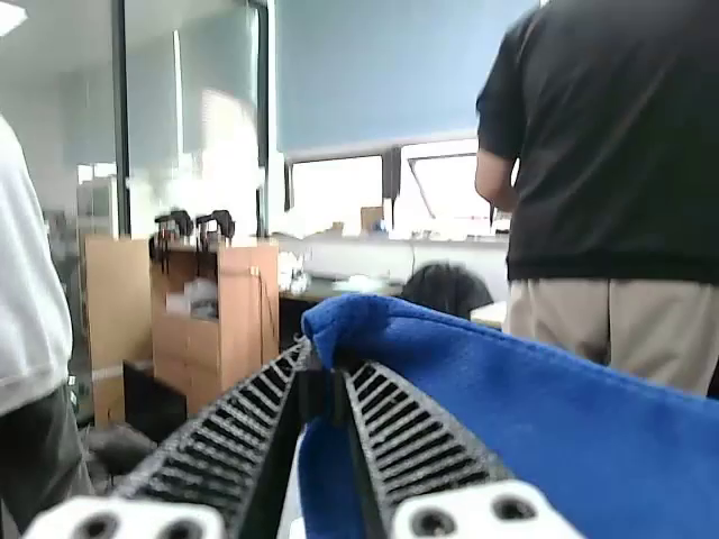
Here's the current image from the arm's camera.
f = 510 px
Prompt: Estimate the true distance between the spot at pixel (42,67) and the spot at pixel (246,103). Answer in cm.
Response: Estimated: 100.4 centimeters.

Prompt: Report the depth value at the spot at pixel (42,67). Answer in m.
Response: Approximately 2.323 meters.

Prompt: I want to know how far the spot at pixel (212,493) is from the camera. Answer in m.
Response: 0.080 meters.

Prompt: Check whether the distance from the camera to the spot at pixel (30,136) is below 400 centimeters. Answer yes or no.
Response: yes

